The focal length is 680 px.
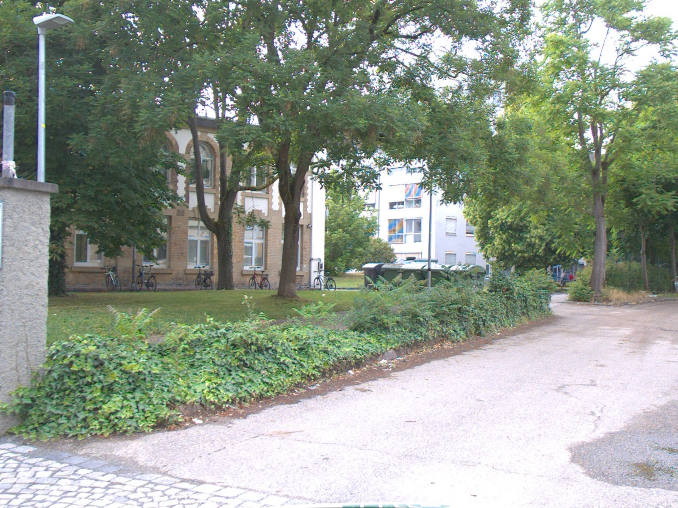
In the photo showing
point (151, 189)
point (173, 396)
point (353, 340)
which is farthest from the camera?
point (151, 189)

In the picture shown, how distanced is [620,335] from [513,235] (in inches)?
1185

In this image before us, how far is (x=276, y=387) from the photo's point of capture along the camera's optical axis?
7.04 m

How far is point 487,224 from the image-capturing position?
155ft

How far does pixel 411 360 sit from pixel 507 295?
764 cm

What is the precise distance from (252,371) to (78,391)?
5.97 ft

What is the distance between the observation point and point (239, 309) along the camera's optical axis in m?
17.6

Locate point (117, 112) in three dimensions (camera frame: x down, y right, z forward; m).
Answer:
(-2.70, -4.44, 13.83)

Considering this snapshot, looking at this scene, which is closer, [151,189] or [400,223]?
[151,189]

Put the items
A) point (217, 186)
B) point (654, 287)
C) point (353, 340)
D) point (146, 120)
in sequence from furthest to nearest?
point (654, 287) → point (217, 186) → point (146, 120) → point (353, 340)

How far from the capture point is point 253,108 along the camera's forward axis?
11283mm

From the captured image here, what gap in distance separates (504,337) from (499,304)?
2361mm

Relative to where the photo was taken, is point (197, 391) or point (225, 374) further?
point (225, 374)

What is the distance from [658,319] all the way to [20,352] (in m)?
20.5

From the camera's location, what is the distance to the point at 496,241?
44913mm

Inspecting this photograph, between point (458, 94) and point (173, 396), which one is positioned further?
point (458, 94)

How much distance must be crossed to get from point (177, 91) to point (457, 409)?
748 centimetres

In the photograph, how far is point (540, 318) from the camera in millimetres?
19850

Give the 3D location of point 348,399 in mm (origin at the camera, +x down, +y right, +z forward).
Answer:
(1449, 98, 7142)

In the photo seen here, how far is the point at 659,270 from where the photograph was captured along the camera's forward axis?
128 ft

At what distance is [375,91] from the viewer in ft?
40.7

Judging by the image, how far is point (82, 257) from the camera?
113 feet

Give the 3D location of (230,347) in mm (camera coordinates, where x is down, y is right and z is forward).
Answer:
(904, -1096, 6970)
